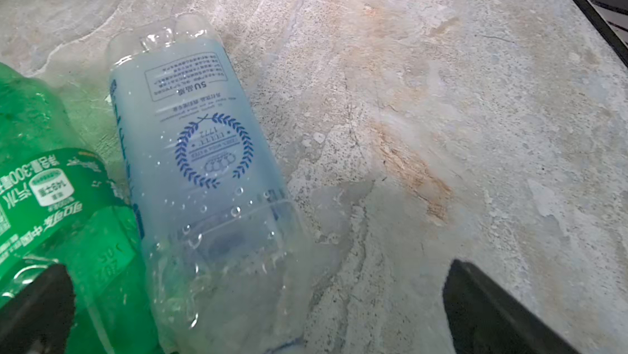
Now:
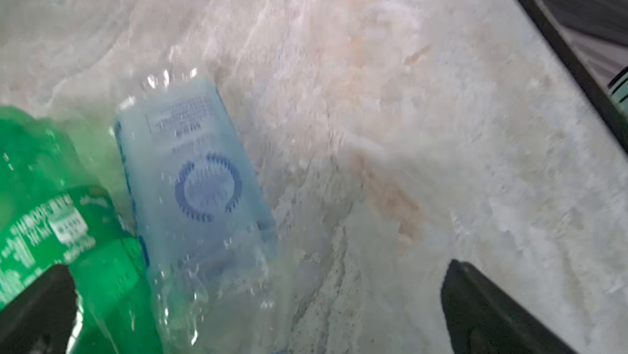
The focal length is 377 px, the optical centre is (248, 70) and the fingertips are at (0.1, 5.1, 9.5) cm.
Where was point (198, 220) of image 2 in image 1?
[201, 186]
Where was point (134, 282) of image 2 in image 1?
[127, 259]
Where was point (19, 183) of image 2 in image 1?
[0, 143]
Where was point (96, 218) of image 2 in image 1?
[85, 182]
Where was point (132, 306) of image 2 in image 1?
[123, 284]
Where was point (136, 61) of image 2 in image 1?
[138, 27]
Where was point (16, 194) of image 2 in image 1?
out of view
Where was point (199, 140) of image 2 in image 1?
[205, 99]
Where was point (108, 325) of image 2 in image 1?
[97, 306]
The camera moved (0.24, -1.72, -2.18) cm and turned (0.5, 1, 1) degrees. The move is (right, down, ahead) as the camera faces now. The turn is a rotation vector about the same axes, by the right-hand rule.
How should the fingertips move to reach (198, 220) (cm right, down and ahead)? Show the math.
Match in image 1: (201, 186)
Lens distortion: small, but non-square pixels can throw off triangulation
Estimated depth ≈ 15.9 cm
Right of the camera ≈ -2.1 cm
Down from the camera ≈ 5.9 cm
From the fingertips = (right, down, depth) - fingertips = (-2.1, 5.9, 15.9) - (0.1, 5.1, 9.5) = (-2.2, 0.8, 6.4) cm
Between the fingers? no
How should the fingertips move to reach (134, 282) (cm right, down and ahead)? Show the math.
Match in image 1: (127, 259)
Lens distortion: small, but non-square pixels can throw off triangulation
Estimated depth ≈ 15.1 cm
Right of the camera ≈ -4.6 cm
Down from the camera ≈ 7.9 cm
From the fingertips = (right, down, depth) - fingertips = (-4.6, 7.9, 15.1) - (0.1, 5.1, 9.5) = (-4.7, 2.8, 5.6) cm
Between the fingers? no
